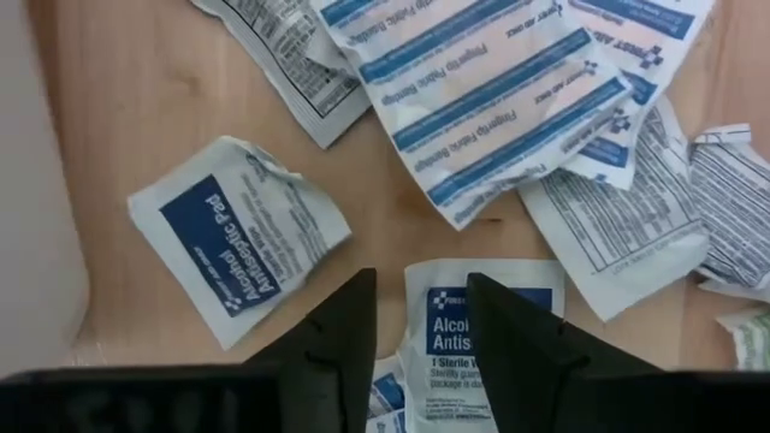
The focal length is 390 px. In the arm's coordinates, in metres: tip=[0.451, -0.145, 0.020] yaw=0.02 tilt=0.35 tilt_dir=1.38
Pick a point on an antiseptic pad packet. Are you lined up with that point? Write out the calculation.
Antiseptic pad packet: at (235, 235)
Spot straight below the gripper: (424, 288)
Gap right in the image ≈ -0.051 m
Gap up in the image ≈ 0.016 m
Image right, in the arm's axes = (cos(yaw), sin(yaw)) = (cos(0.02), sin(0.02)) = (1.000, 0.020)
Image up, in the arm's axes = (-sin(yaw), cos(yaw)) = (-0.020, 1.000)
Move = gap right × image right + gap up × image up = -0.051 × (1.000, 0.020) + 0.016 × (-0.020, 1.000) = (-0.051, 0.015) m
New position = tip + move = (0.451, -0.145) + (-0.051, 0.015) = (0.400, -0.130) m
Length of the move = √((-0.051)² + 0.015²) = 0.053 m
Lined up (within 0.02 m)? 0.053 ≥ 0.02, so no
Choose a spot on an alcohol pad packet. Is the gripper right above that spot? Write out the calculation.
Alcohol pad packet: at (448, 343)
Spot straight below the gripper: (424, 288)
Gap right in the image ≈ 0.006 m
Gap up in the image ≈ -0.015 m
Image right, in the arm's axes = (cos(yaw), sin(yaw)) = (cos(0.02), sin(0.02)) = (1.000, 0.020)
Image up, in the arm's axes = (-sin(yaw), cos(yaw)) = (-0.020, 1.000)
Move = gap right × image right + gap up × image up = 0.006 × (1.000, 0.020) + (-0.015) × (-0.020, 1.000) = (0.006, -0.015) m
New position = tip + move = (0.451, -0.145) + (0.006, -0.015) = (0.457, -0.160) m
Length of the move = √(0.006² + (-0.015)²) = 0.016 m
Lined up (within 0.02 m)? 0.016 < 0.02, so yes
